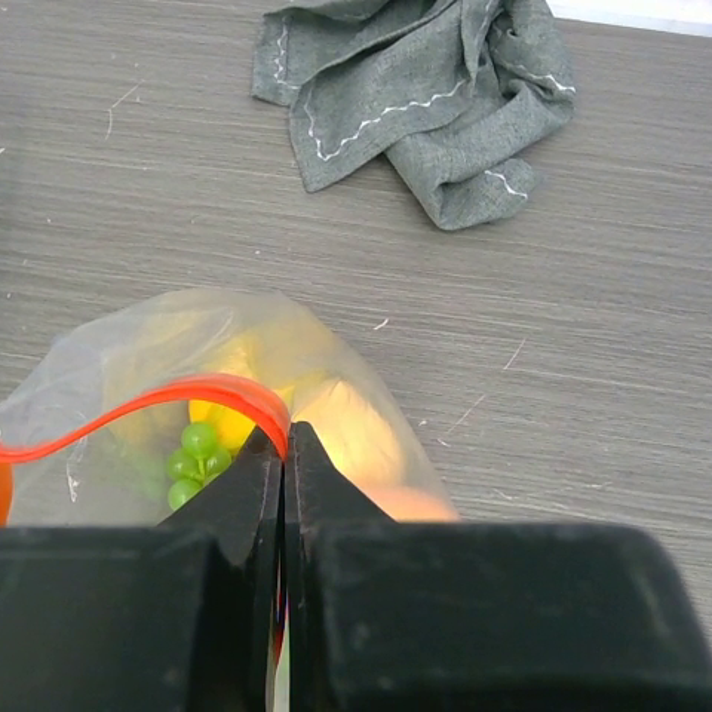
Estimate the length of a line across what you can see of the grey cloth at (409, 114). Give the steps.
True size ≈ 21.1 cm
Opposite edges: (289, 114), (571, 114)
Size in pixels = 571 − 289 = 282 px
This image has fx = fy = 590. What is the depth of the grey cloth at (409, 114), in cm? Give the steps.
Distance from the camera = focal length × true size ÷ size in pixels = 590 × 21.1 ÷ 282 = 44.1 cm
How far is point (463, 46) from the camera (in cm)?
41.3
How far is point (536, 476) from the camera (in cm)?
36.8
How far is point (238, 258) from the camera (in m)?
0.414
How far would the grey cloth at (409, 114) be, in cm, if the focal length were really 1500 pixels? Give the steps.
Distance from the camera = focal length × true size ÷ size in pixels = 1500 × 21.1 ÷ 282 = 112.2 cm
